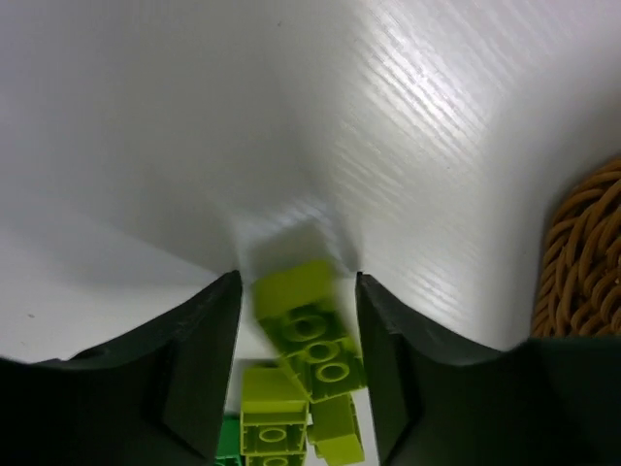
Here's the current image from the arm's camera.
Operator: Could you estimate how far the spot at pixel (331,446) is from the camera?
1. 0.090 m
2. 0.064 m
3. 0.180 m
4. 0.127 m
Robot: 3.
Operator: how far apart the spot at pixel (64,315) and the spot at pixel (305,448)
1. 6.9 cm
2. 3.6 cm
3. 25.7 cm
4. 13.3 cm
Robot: 4.
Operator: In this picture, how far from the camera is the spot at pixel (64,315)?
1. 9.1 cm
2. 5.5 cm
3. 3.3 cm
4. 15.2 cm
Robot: 4.
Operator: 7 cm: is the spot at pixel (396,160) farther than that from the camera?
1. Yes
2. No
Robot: 1.
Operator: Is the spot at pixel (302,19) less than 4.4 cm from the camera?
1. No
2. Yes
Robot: 1.
